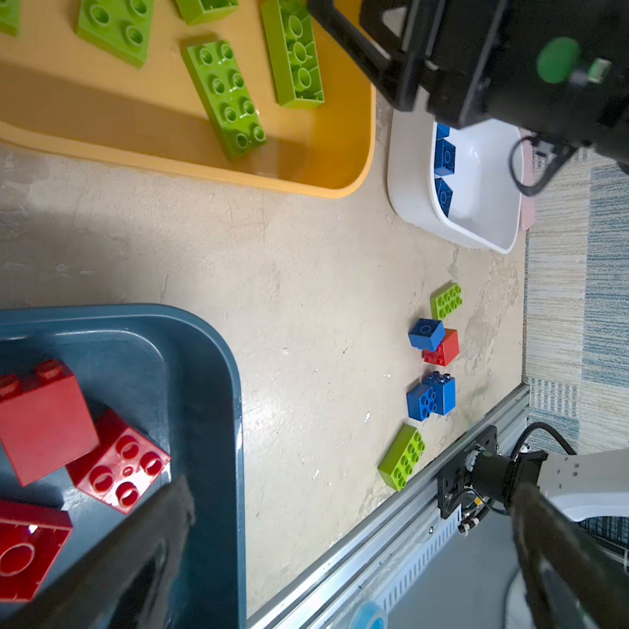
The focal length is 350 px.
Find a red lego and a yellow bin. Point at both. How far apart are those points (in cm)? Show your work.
Red lego: pixel (40, 415), depth ≈ 15.8 cm
Yellow bin: pixel (40, 90), depth ≈ 17.3 cm
Gap across the image ≈ 14.7 cm
Depth gap = 17.3 - 15.8 = 1.5 cm
Distance = √(gap across the image² + depth gap²) = √(14.7² + 1.5²) = 14.8 cm
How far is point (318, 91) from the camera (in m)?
0.276
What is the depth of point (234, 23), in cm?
24.1
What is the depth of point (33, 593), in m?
0.165
